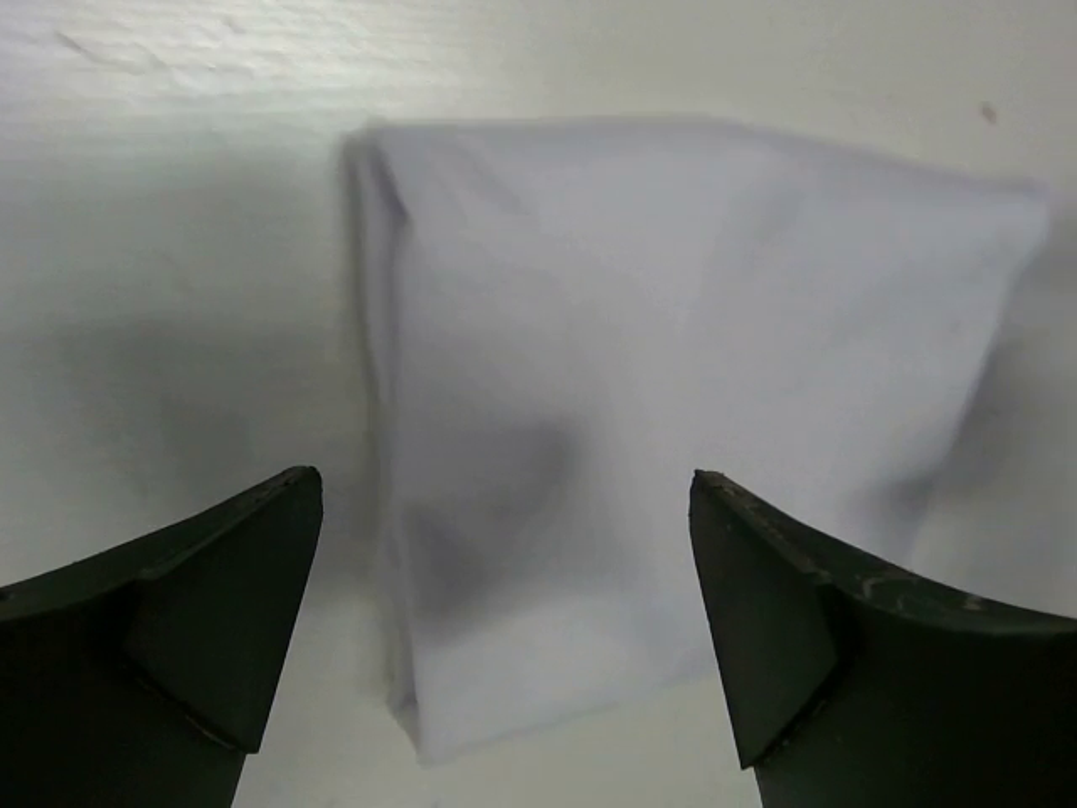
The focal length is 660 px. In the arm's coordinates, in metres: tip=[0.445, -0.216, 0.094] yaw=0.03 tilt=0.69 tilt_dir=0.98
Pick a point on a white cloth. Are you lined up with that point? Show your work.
White cloth: at (615, 307)
Spot straight below the gripper: (410, 391)
Offset right in the image ≈ 0.070 m
Offset up in the image ≈ 0.023 m
Image right, in the arm's axes = (cos(yaw), sin(yaw)) = (cos(0.03), sin(0.03)) = (1.000, 0.030)
Image up, in the arm's axes = (-sin(yaw), cos(yaw)) = (-0.030, 1.000)
Move = offset right · image right + offset up · image up = 0.070 · (1.000, 0.030) + 0.023 · (-0.030, 1.000) = (0.069, 0.025) m
Goal = tip + move = (0.445, -0.216) + (0.069, 0.025) = (0.514, -0.191) m
Length of the move = √(0.069² + 0.025²) = 0.073 m
Lined up (within 0.02 m)? 0.073 ≥ 0.02, so no
